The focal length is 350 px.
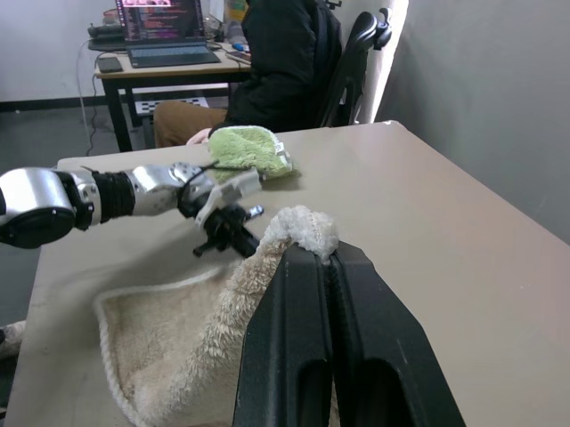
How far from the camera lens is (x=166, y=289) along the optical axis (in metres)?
0.418

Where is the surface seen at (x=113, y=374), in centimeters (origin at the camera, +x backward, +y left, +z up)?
(-33.9, 16.2, -15.5)

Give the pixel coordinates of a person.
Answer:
(277, 62)

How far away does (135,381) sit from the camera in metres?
0.333

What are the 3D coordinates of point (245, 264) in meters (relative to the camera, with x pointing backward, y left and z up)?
(-0.111, 0.011, -0.016)

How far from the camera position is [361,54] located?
872 millimetres

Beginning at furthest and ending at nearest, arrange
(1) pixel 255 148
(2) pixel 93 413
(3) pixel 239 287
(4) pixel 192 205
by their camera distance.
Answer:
(1) pixel 255 148 > (4) pixel 192 205 > (2) pixel 93 413 > (3) pixel 239 287

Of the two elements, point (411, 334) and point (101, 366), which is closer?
point (411, 334)

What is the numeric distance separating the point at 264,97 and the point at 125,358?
2.465ft

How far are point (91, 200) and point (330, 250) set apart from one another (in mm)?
348

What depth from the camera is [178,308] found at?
400 millimetres

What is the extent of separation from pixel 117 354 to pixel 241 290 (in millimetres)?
310

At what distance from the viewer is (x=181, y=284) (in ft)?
1.393

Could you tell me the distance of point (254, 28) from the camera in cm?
90.5

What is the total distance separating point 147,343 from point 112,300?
75mm

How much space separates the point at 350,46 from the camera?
84.7 centimetres

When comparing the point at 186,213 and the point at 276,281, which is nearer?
the point at 276,281

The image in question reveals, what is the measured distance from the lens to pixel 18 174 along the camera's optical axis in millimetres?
324
